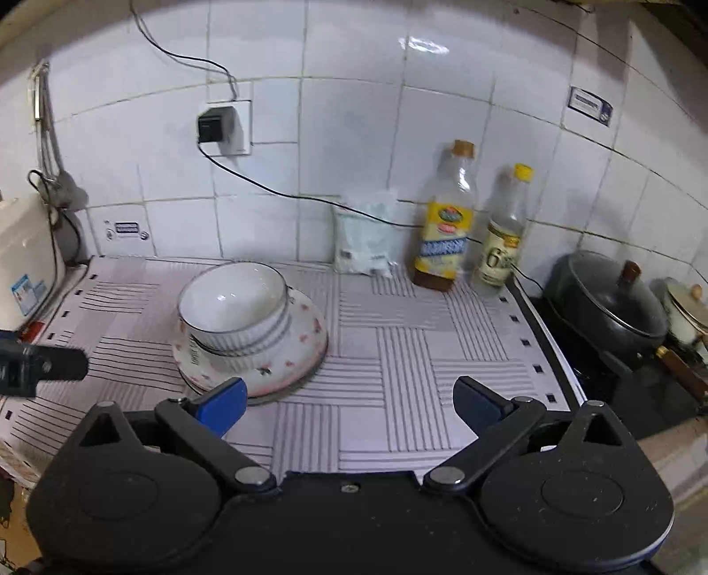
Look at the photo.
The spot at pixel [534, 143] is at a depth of 0.46 meters.
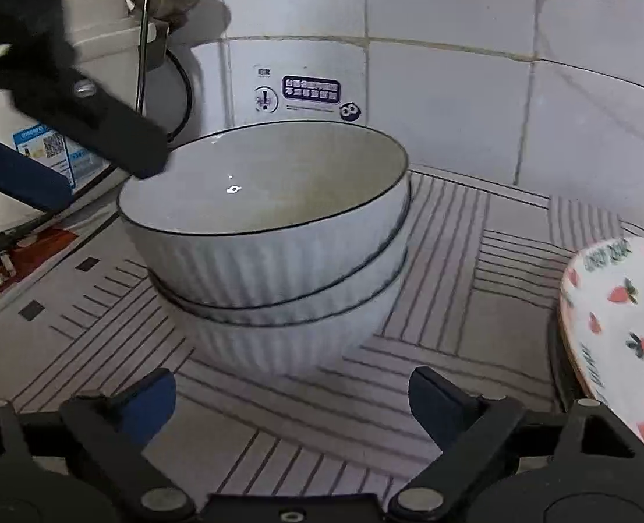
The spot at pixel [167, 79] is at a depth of 0.44 meters.
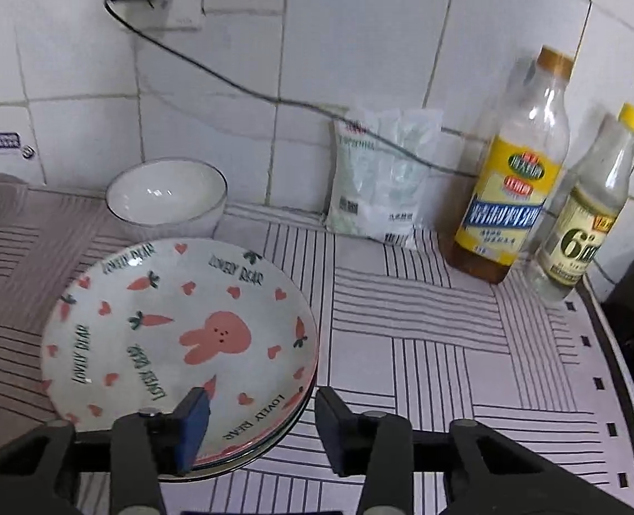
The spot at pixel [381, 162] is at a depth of 0.40 meters.
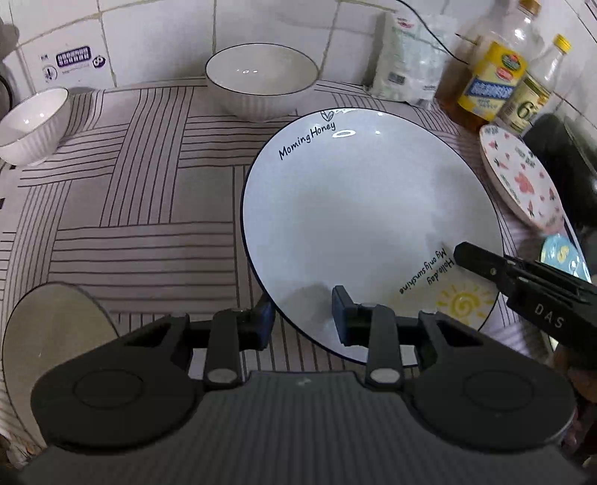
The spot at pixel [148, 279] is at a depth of 0.19 meters.
